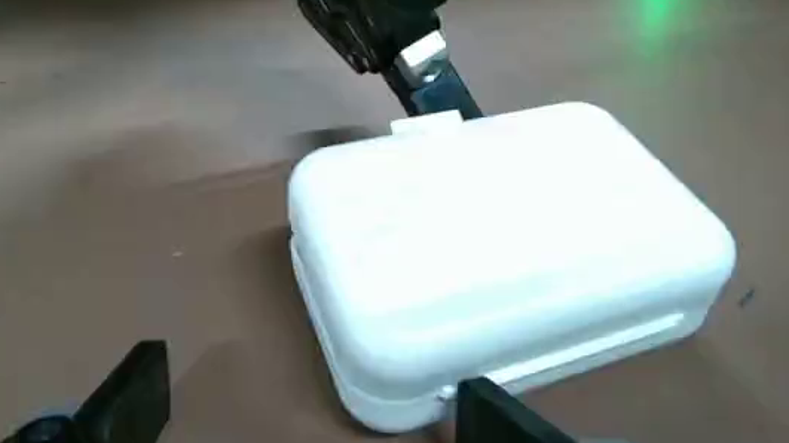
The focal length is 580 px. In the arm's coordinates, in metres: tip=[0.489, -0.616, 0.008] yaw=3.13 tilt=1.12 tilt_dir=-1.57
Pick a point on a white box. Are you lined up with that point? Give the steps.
White box: pixel (520, 249)
Where the gripper would land if lowered vertically: (322, 354)
Gap right in the image ≈ 0.051 m
Gap up in the image ≈ 0.006 m
Image right, in the arm's axes = (cos(yaw), sin(yaw)) = (cos(3.13), sin(3.13)) = (-1.000, 0.012)
Image up, in the arm's axes = (-sin(yaw), cos(yaw)) = (-0.012, -1.000)
Move = gap right × image right + gap up × image up = 0.051 × (-1.000, 0.012) + 0.006 × (-0.012, -1.000) = (-0.051, -0.005) m
New position = tip + move = (0.489, -0.616) + (-0.051, -0.005) = (0.438, -0.621) m
Length of the move = √((-0.051)² + (-0.005)²) = 0.051 m
Lined up (within 0.02 m)? 0.051 ≥ 0.02, so no
